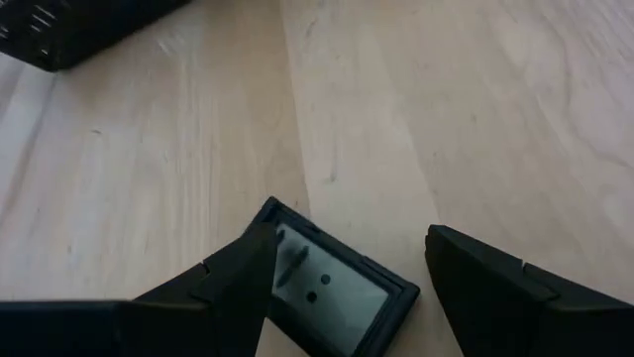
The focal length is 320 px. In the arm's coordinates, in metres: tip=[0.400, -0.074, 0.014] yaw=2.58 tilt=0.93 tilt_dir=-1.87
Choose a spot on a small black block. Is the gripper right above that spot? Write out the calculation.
Small black block: pixel (332, 292)
Going straight down, the gripper lands at: (354, 241)
Offset right in the image ≈ -0.008 m
Offset up in the image ≈ -0.018 m
Image right, in the arm's axes = (cos(yaw), sin(yaw)) = (cos(2.58), sin(2.58)) = (-0.846, 0.533)
Image up, in the arm's axes = (-sin(yaw), cos(yaw)) = (-0.533, -0.846)
Move = offset right × image right + offset up × image up = -0.008 × (-0.846, 0.533) + (-0.018) × (-0.533, -0.846) = (0.016, 0.011) m
Target = tip + move = (0.400, -0.074) + (0.016, 0.011) = (0.416, -0.063) m
Length of the move = √(0.016² + 0.011²) = 0.019 m
Lined up (within 0.02 m)? 0.019 < 0.02, so yes
